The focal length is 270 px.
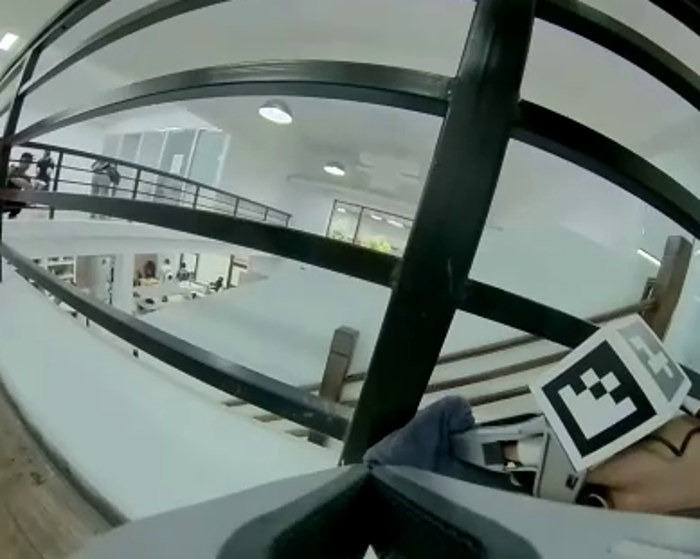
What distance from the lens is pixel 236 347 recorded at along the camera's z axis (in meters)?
2.00

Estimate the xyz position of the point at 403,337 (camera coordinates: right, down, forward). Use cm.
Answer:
(4.8, 5.1, 23.5)

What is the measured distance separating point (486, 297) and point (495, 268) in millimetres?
1508

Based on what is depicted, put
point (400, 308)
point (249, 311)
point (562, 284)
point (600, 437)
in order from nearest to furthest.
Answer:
point (600, 437) < point (400, 308) < point (562, 284) < point (249, 311)

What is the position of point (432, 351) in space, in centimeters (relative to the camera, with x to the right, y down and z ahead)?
(7.4, 6.3, 22.9)

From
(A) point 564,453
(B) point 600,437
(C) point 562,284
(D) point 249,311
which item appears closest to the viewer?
(B) point 600,437

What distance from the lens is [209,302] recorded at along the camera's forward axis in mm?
2059

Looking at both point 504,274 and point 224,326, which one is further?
point 224,326

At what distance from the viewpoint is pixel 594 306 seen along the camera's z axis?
4.404 feet

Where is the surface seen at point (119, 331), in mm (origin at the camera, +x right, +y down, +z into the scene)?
(-354, 65, 344)

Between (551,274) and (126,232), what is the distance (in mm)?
4922

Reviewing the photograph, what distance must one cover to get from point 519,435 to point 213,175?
6.52m

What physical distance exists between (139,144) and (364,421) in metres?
8.48

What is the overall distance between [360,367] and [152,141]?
7614 millimetres

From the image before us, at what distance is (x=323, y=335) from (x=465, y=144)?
5.560 feet

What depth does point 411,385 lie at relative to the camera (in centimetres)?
23.6

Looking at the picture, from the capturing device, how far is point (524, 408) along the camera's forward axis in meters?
1.43

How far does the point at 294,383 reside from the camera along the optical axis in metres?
1.88

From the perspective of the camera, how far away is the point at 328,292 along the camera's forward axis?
180.0cm

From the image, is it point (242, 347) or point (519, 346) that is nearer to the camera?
point (519, 346)

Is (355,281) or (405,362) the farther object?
(355,281)

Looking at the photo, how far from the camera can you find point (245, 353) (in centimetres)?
198.1

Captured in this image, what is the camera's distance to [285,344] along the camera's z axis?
6.196ft
